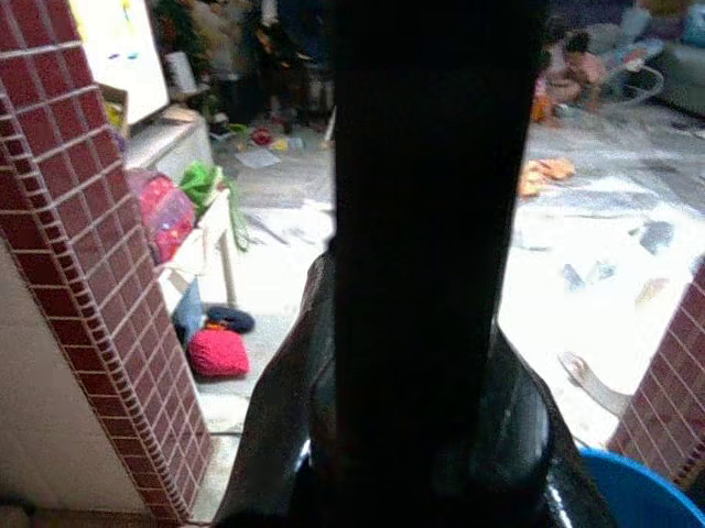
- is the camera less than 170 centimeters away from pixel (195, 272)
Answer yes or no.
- yes
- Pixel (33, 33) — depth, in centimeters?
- I'd say 47.0 centimeters.
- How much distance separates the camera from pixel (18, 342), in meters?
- I'd estimate 0.615 meters.
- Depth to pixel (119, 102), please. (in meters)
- Approximately 0.992 meters.
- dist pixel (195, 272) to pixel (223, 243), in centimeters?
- 22.4 centimeters or so.
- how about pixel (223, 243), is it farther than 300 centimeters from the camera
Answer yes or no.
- no
